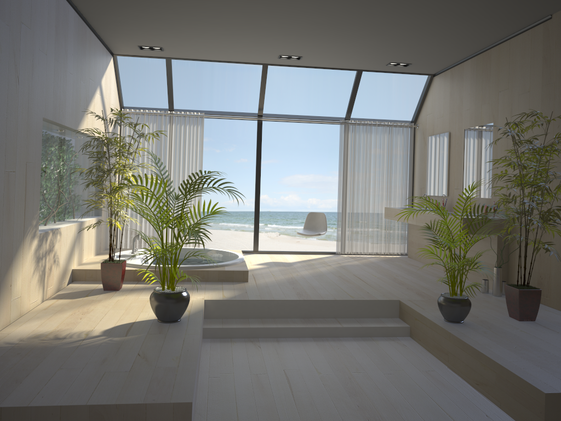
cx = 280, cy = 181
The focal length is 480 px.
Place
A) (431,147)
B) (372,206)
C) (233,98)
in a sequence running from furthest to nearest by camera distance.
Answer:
(233,98)
(372,206)
(431,147)

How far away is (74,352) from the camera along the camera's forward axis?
9.66 ft

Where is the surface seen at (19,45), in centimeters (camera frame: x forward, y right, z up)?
(352, -190, 99)

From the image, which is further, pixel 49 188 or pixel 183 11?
pixel 183 11

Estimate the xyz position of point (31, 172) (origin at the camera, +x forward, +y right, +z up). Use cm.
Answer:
(383, -196, 7)

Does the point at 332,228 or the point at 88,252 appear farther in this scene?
the point at 332,228

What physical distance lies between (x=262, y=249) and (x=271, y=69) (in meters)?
6.58

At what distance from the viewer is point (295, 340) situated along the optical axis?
13.5 ft

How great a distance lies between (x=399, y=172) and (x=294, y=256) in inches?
83.1

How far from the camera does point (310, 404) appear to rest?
2.93 m

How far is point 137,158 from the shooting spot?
7.15 meters

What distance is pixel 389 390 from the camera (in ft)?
10.4

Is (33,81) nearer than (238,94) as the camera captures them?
Yes

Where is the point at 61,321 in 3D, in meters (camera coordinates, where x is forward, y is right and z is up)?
(3.57, -1.62, -1.03)

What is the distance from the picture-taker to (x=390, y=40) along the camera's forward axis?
5.57m

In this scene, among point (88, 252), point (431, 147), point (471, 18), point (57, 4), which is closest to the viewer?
point (57, 4)

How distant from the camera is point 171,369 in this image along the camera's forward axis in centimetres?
272

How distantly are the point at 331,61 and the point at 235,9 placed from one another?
7.14 ft

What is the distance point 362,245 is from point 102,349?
515cm

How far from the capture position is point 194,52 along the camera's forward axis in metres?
6.32

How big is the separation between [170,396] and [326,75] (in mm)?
16359

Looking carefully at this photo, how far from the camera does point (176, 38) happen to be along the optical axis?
5.75 metres

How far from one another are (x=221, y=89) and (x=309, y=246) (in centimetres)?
654
